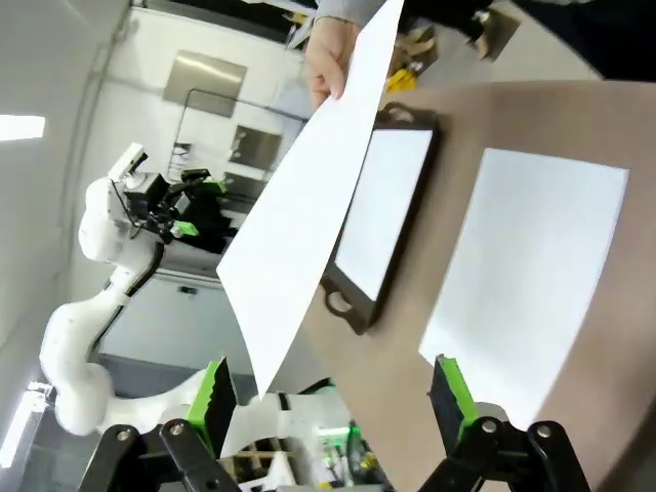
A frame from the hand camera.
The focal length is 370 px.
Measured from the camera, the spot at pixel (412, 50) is 205.2 centimeters away.
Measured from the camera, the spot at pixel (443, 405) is 11.6 centimeters away.
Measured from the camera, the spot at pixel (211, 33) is 337.4 centimeters away.
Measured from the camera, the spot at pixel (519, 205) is 37.9 centimeters away.
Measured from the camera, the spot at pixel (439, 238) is 50.7 centimeters away.
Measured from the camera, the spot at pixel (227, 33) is 341.3 centimeters away.
